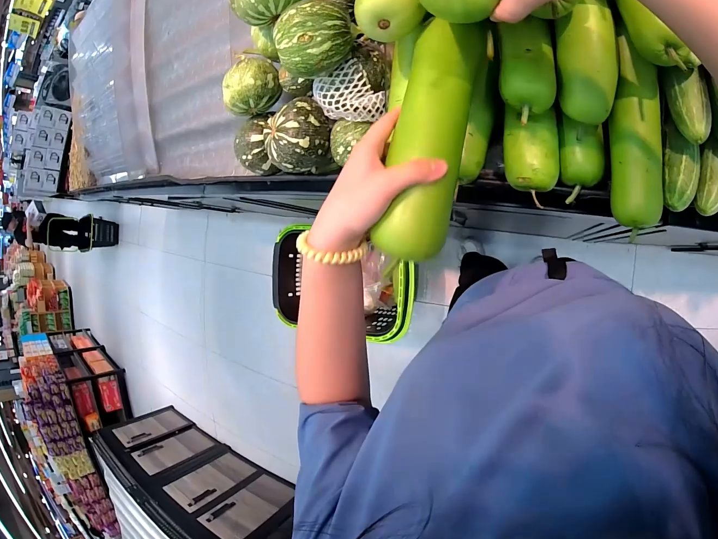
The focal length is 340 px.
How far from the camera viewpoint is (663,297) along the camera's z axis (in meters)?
0.897

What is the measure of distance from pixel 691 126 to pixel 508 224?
1.057 metres

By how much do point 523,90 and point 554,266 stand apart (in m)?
0.230

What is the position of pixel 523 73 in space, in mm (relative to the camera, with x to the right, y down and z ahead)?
(152, -191, 256)

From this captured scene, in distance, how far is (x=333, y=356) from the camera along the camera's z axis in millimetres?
319

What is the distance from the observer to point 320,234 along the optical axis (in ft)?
0.910

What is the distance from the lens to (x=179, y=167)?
0.787 meters

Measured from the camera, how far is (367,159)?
263 millimetres

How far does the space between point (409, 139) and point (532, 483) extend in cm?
26.7

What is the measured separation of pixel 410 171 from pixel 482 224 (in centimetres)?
112.3

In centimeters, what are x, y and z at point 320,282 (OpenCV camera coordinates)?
(-3.3, 1.2, 28.7)

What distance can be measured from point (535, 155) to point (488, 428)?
279mm

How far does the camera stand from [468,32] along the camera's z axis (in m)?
0.263

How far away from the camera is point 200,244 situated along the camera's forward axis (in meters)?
2.117

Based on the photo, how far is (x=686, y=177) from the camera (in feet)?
0.750

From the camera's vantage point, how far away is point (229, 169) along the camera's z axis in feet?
2.244

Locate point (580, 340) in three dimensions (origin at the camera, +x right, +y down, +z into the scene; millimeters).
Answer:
(147, 51, 188)

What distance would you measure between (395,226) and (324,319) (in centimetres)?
10.8
